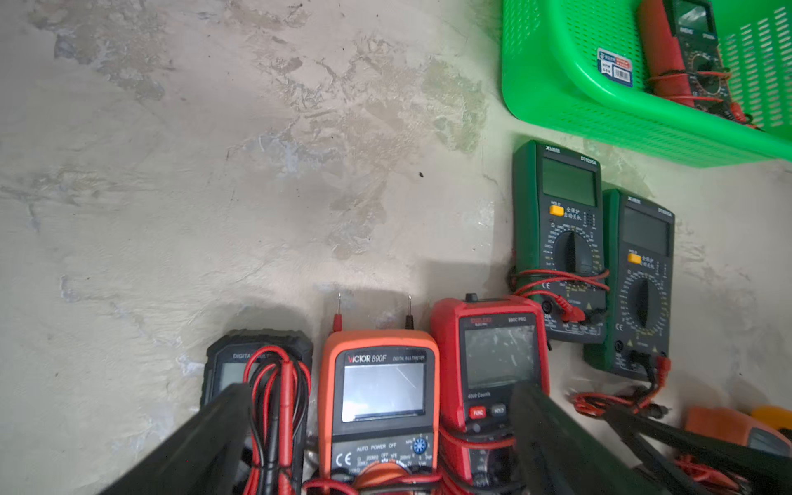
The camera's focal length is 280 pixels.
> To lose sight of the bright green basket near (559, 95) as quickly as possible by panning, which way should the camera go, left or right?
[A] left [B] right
[A] left
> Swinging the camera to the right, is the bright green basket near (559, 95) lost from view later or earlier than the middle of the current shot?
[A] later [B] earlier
[A] later
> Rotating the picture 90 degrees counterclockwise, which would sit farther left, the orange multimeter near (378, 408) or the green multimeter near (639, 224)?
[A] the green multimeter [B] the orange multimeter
[A] the green multimeter
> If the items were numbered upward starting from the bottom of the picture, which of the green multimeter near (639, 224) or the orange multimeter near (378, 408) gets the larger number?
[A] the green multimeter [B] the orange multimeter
[A] the green multimeter
